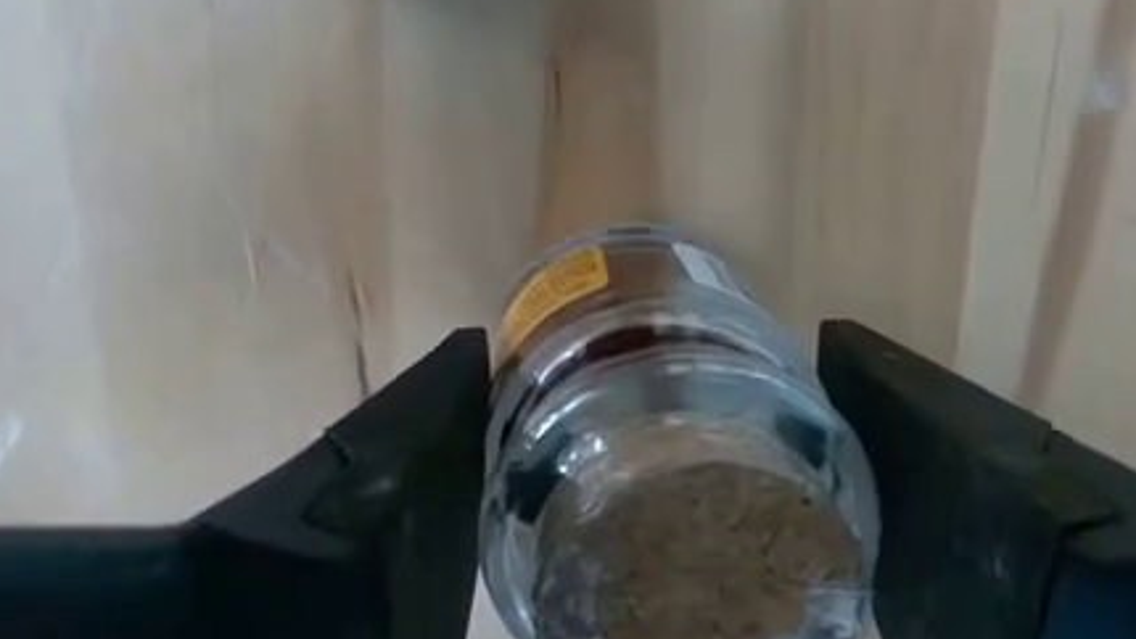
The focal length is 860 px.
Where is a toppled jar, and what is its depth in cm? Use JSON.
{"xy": [680, 495], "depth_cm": 7.3}
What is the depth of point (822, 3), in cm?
12.8
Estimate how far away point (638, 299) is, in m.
0.098
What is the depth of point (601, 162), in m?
0.131
